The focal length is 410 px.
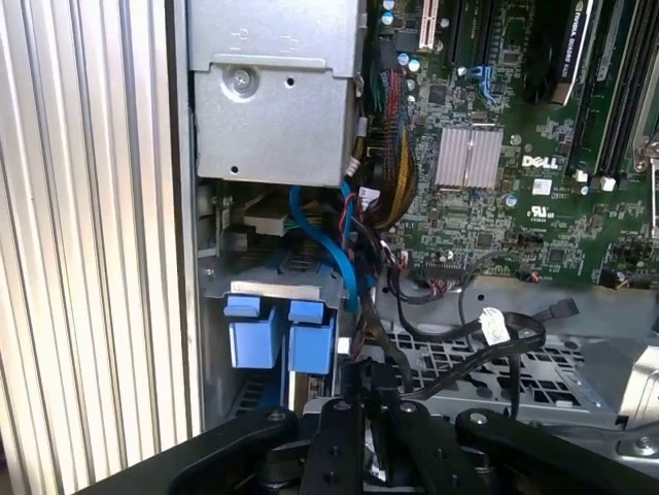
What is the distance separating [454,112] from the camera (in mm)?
293

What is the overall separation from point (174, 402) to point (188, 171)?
0.326 meters

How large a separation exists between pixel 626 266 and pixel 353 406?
1.000 ft

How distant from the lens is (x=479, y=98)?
0.289 meters

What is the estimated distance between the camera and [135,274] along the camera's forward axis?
0.376 meters

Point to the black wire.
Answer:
(478, 358)

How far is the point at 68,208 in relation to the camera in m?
0.361

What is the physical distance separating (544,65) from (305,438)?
244 millimetres

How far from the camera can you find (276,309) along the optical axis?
0.212 metres

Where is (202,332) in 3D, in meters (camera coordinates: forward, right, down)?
(0.207, -0.065, 0.041)

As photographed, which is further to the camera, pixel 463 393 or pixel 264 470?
pixel 463 393

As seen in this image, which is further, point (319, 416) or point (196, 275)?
point (196, 275)

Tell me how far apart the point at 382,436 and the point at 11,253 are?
41.0cm

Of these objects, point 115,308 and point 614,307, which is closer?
point 614,307

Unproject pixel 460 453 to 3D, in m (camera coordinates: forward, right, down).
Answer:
(0.087, 0.028, 0.043)

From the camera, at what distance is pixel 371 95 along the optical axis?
0.278m

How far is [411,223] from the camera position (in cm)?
31.9

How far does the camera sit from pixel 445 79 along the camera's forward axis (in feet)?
0.941
